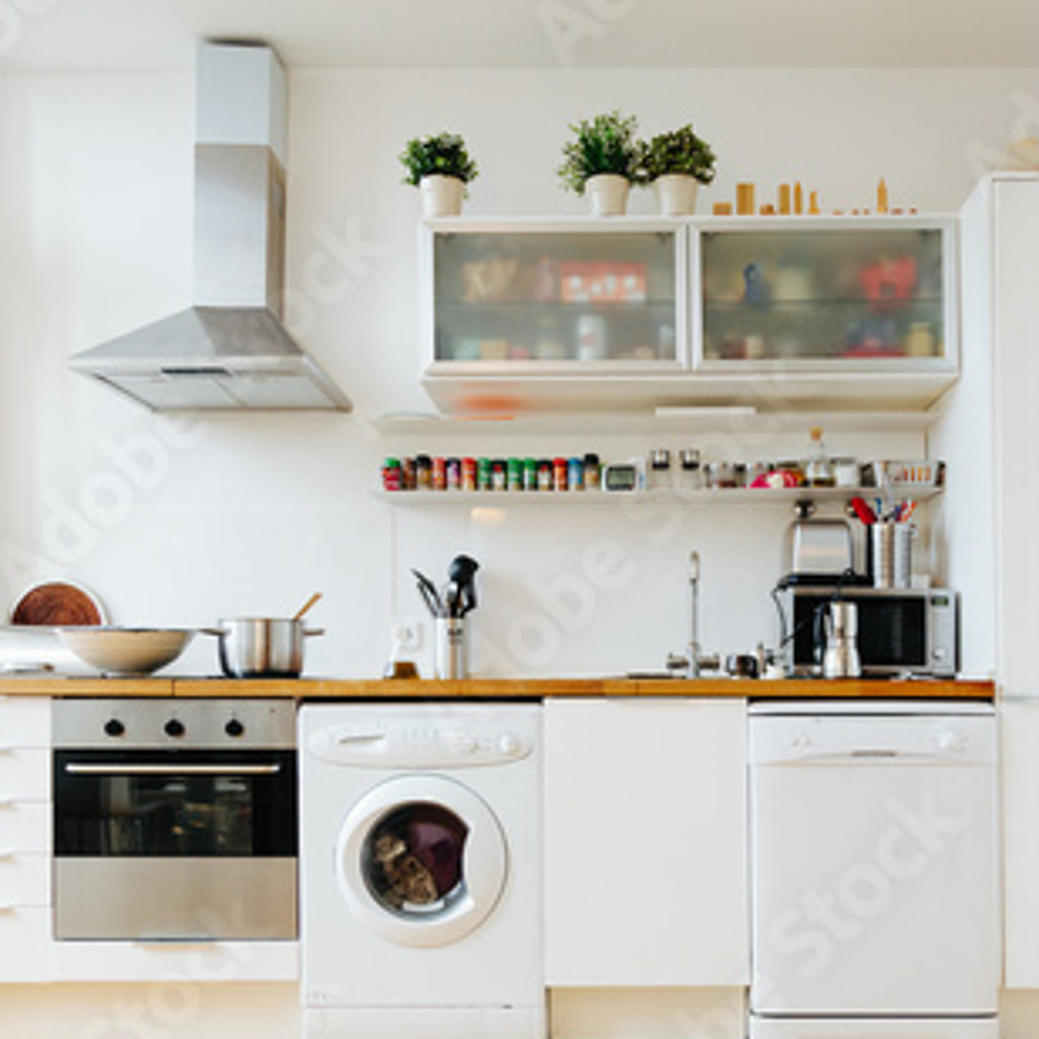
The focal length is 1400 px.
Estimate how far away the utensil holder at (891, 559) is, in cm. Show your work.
Opposite edges: (890, 520), (889, 589)
Actual span ≈ 17.9 cm
Span in the image = √((890 - 889)² + (589 - 520)²) = 69 px
Distance from the camera = focal length · actual span / span in the image = 1400 · 17.9 / 69 = 363.2 cm
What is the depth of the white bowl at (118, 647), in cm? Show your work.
Opposite edges: (57, 633), (194, 636)
Actual span ≈ 33.5 cm
Span in the image = √((194 - 57)² + (636 - 633)²) = 137 px
Distance from the camera = focal length · actual span / span in the image = 1400 · 33.5 / 137 = 342.3 cm
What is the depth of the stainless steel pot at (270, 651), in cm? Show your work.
Opposite edges: (200, 632), (324, 630)
Actual span ≈ 30.6 cm
Span in the image = √((324 - 200)² + (632 - 630)²) = 124 px
Distance from the camera = focal length · actual span / span in the image = 1400 · 30.6 / 124 = 345.5 cm
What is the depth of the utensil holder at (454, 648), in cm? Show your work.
Opposite edges: (451, 618), (451, 679)
Actual span ≈ 16.5 cm
Span in the image = 679 - 618 = 61 px
Distance from the camera = focal length · actual span / span in the image = 1400 · 16.5 / 61 = 378.7 cm
